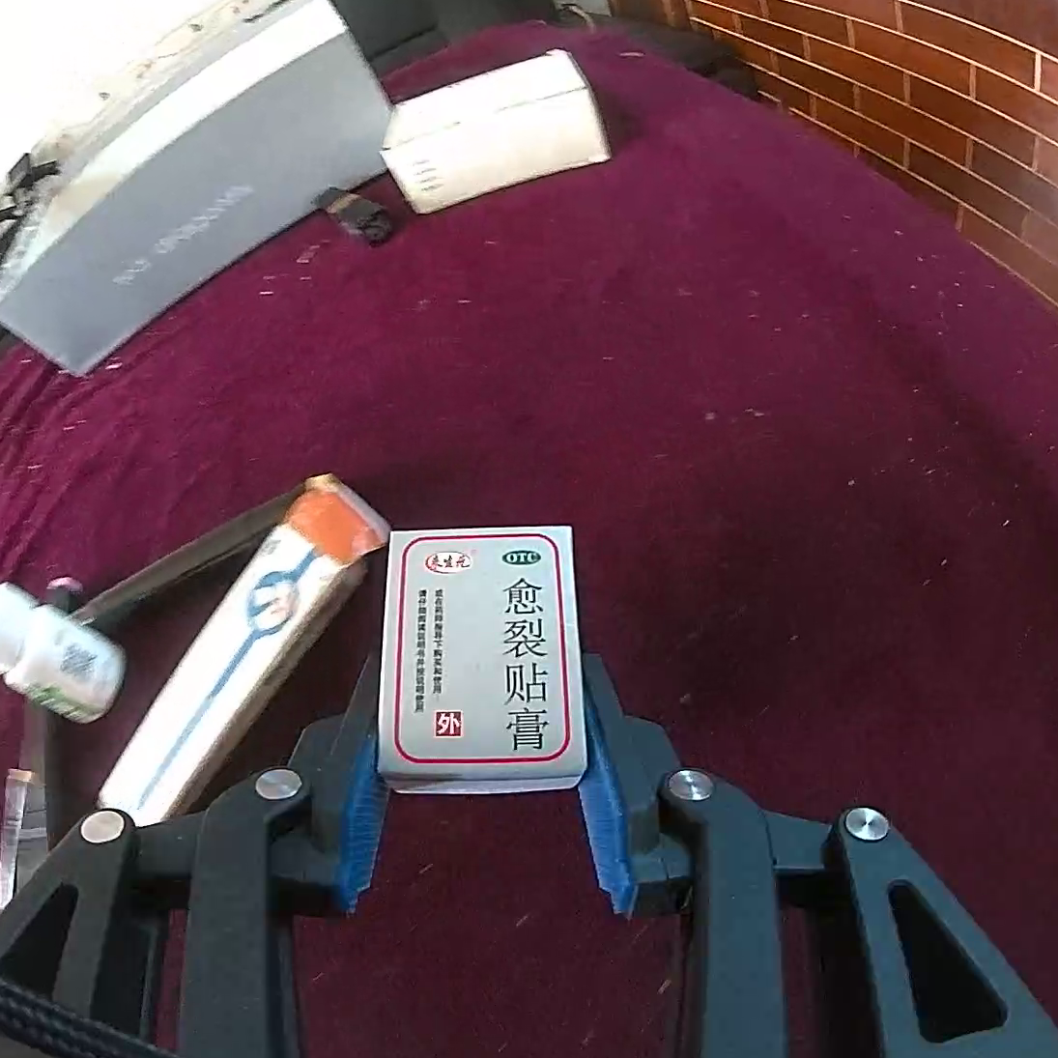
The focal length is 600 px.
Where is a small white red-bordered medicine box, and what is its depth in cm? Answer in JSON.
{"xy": [481, 652], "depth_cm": 9.5}
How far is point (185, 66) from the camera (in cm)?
101.7
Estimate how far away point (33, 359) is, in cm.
44.9
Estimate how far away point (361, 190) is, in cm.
30.6
